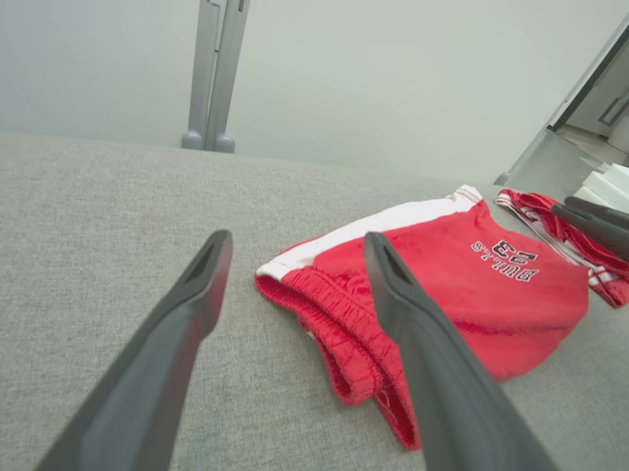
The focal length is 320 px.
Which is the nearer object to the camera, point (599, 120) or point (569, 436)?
point (569, 436)

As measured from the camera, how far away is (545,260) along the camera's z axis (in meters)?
0.320

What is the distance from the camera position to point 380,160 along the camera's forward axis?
0.858 metres

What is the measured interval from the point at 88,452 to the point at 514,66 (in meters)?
1.018

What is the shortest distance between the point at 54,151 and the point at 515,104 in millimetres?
1036

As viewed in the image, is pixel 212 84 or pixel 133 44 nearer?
pixel 133 44

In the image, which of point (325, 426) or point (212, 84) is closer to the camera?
point (325, 426)

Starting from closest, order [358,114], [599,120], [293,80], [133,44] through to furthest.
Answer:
[133,44]
[293,80]
[358,114]
[599,120]

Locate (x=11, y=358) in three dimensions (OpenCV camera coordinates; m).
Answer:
(-0.141, 0.058, 0.135)

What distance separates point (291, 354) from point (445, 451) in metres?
0.135

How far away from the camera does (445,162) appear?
957 mm

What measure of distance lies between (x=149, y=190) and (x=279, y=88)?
45.7 cm

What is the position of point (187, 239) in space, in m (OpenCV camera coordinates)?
(-0.091, 0.003, 0.223)

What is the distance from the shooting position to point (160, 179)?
271 mm

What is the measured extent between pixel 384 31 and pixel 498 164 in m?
0.647

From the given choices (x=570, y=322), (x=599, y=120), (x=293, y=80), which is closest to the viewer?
(x=570, y=322)

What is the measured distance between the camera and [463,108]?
834 millimetres

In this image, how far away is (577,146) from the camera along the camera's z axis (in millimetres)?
3589

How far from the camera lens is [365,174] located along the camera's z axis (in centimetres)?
43.2

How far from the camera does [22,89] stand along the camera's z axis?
46.2 cm

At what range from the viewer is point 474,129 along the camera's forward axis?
0.900 m

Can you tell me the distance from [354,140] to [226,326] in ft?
2.223

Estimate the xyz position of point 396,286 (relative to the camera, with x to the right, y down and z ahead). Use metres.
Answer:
(0.022, 0.013, 0.087)
